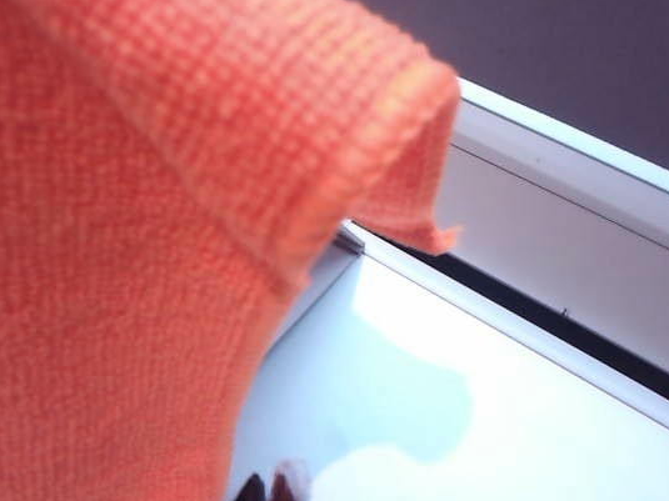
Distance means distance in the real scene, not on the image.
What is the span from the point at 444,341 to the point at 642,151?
0.556ft

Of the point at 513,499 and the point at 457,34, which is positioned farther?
the point at 457,34

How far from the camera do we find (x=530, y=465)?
0.810 ft

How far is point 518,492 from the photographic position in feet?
0.786

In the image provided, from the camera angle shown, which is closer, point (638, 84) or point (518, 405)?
point (518, 405)

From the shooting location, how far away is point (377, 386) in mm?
263

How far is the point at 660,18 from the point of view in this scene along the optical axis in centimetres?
28.2

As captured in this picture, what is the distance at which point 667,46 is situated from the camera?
0.289 m

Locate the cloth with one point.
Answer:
[79,280]

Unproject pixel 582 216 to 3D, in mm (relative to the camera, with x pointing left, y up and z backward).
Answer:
(-143, 19, -334)

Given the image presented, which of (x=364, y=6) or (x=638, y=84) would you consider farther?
(x=364, y=6)

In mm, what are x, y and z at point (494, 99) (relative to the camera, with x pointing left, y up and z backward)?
(-103, 97, -372)

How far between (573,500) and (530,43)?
0.239 metres

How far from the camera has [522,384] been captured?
0.885ft

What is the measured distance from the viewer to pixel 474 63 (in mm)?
357

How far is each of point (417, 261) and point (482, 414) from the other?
0.087 metres

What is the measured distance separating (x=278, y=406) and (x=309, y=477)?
0.034 meters

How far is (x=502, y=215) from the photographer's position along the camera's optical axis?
1.085ft
